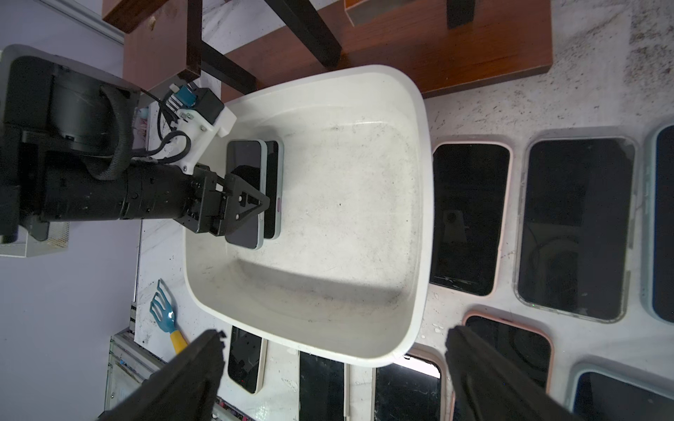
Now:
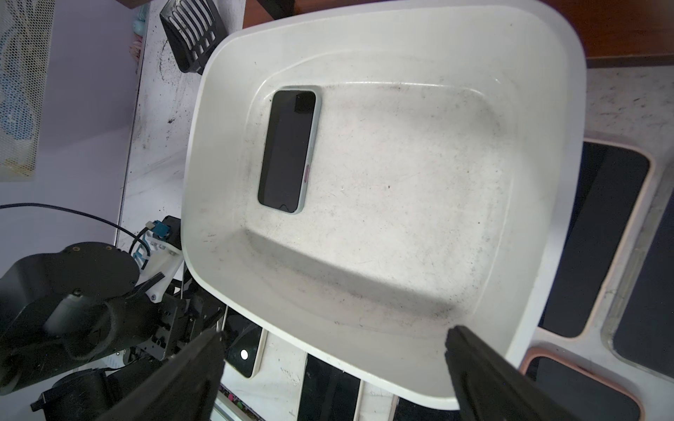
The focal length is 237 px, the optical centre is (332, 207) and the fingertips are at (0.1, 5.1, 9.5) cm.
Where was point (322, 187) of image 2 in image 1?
[292, 214]
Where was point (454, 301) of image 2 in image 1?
[400, 287]
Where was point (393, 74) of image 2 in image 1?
[330, 119]
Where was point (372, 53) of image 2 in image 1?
[310, 108]
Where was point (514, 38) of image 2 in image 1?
[389, 89]
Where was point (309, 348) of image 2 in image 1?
[290, 343]
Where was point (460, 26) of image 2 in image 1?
[356, 85]
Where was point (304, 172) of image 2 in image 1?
[276, 203]
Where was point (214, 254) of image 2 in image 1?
[212, 282]
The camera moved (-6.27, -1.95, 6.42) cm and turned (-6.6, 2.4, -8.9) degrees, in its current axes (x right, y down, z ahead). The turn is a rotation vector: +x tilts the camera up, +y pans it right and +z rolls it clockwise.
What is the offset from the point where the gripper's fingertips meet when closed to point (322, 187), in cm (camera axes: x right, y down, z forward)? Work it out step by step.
Same point in image 1: (292, 214)
Lens distortion: small
With the camera's turn undone = (292, 214) rotated by (6.6, -2.4, 8.9) degrees = (283, 180)
Disparity in x = 283 - 322 = -39 px
Pixels from centre = 283 - 332 = -49 px
Depth = (focal length × move right - pixels from centre × move ahead) / disparity = (237 × (-6.27) - (-49) × 6.42) / (-39) = (-1485.99 - (-314.58)) / (-39) = -1171.41 / (-39) = 30.0 cm
Right of the camera ≈ -1.4 cm
Down from the camera ≈ -2.4 cm
Offset = (right, down, depth) - fingertips = (-1.4, -2.4, 30.0) - (0.1, 5.1, 9.5) = (-1.5, -7.5, 20.5) cm
If I closed now, would that point be between the fingertips? no
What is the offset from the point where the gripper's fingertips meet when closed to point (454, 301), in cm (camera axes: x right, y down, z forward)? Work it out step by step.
Same point in image 1: (400, 287)
Lens distortion: small
With the camera's turn undone = (400, 287) rotated by (6.6, -2.4, 8.9) degrees = (377, 265)
Disparity in x = 377 - 454 = -77 px
Pixels from centre = 377 - 332 = 45 px
Depth = (focal length × move right - pixels from centre × move ahead) / disparity = (237 × (-6.27) - 45 × 6.42) / (-77) = (-1485.99 - 288.9) / (-77) = -1774.89 / (-77) = 23.1 cm
Right of the camera ≈ 11.9 cm
Down from the camera ≈ 8.6 cm
Offset = (right, down, depth) - fingertips = (11.9, 8.6, 23.1) - (0.1, 5.1, 9.5) = (11.8, 3.5, 13.6) cm
If I closed now, would that point be between the fingertips? no
